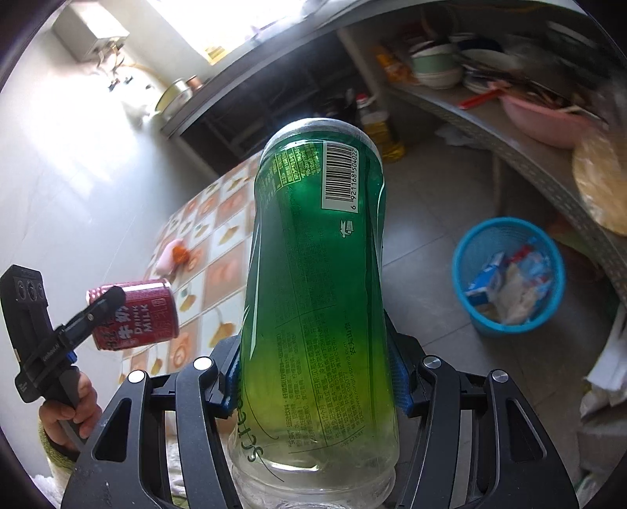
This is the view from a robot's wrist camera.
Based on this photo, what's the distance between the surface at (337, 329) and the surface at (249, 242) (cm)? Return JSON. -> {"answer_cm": 30.0}
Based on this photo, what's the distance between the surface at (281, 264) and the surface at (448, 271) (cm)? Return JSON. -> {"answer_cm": 65.5}
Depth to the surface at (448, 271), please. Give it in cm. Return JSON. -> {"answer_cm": 62.6}
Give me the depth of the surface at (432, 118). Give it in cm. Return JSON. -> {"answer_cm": 87.3}
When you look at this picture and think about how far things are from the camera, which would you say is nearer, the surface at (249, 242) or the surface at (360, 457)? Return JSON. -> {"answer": "surface at (360, 457)"}
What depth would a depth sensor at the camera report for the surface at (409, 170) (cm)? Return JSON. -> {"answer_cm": 91.0}
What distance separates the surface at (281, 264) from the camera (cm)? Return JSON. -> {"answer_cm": 9.0}
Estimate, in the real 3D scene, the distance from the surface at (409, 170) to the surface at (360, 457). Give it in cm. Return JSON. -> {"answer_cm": 101.4}
